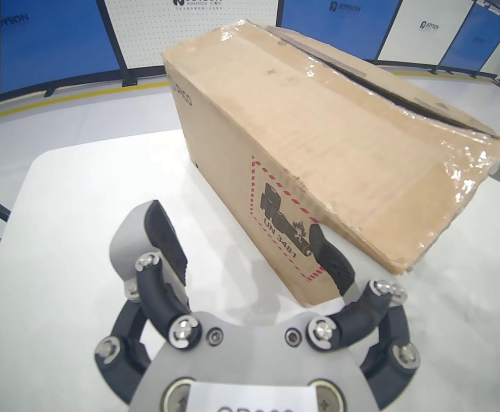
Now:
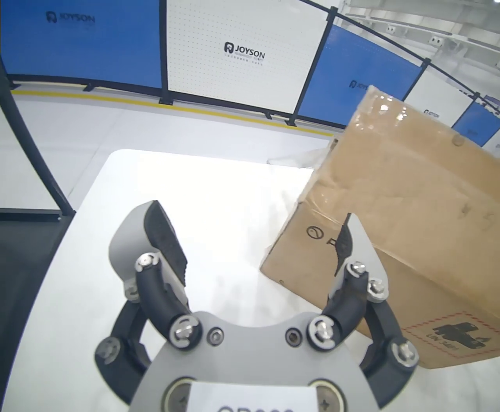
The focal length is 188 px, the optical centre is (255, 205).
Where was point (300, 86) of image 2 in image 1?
[273, 22]
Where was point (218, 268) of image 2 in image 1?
hidden
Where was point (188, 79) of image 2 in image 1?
[145, 50]
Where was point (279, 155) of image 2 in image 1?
hidden
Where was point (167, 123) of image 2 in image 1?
[137, 106]
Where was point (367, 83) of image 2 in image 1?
[350, 2]
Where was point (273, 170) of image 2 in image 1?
hidden
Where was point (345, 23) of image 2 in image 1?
out of view
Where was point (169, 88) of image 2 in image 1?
[128, 66]
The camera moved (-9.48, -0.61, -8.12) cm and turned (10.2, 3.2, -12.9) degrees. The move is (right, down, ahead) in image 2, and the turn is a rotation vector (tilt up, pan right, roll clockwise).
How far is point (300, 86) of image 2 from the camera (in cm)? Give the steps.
Same point in image 1: (273, 22)
Lens distortion: too large to triangulate
Depth ≈ 204.7 cm
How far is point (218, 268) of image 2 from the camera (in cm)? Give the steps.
Same point in image 1: hidden, so can't triangulate
Depth ≈ 28.9 cm
